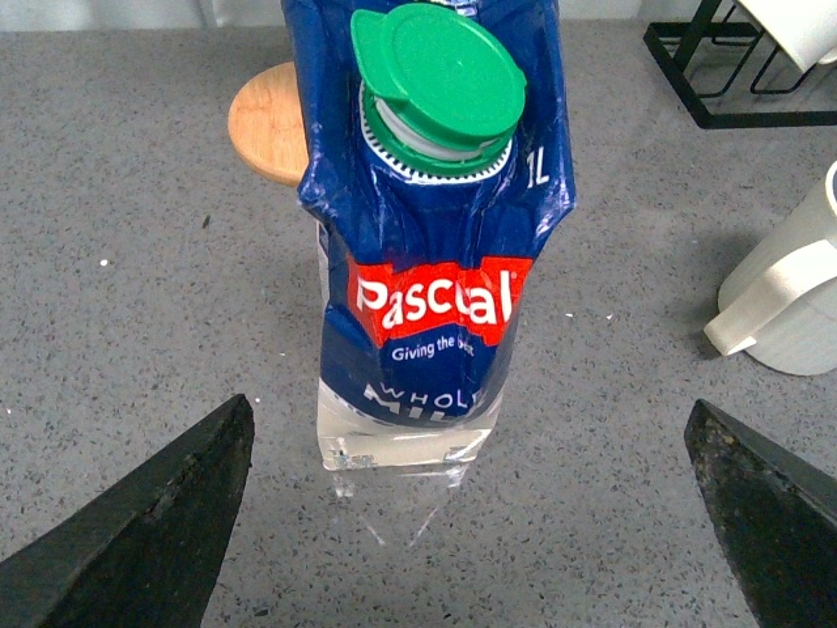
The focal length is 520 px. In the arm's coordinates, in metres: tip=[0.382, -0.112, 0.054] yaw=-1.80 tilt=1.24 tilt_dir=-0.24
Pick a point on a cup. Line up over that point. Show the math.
Cup: pixel (777, 300)
Spot straight below the gripper: (424, 605)
Offset right in the picture ~ 0.157 m
Offset up in the picture ~ 0.111 m
Picture right, in the arm's axes = (cos(yaw), sin(yaw)) = (cos(-1.80), sin(-1.80)) = (-0.227, -0.974)
Picture up, in the arm's axes = (-sin(yaw), cos(yaw)) = (0.974, -0.227)
Move = offset right * picture right + offset up * picture up = 0.157 * (-0.227, -0.974) + 0.111 * (0.974, -0.227) = (0.072, -0.178) m
Target = tip + move = (0.382, -0.112) + (0.072, -0.178) = (0.454, -0.290) m
Distance to move = sqrt(0.072**2 + (-0.178)**2) = 0.192 m
Lined up already (within 0.02 m)? 0.192 >= 0.02, so no
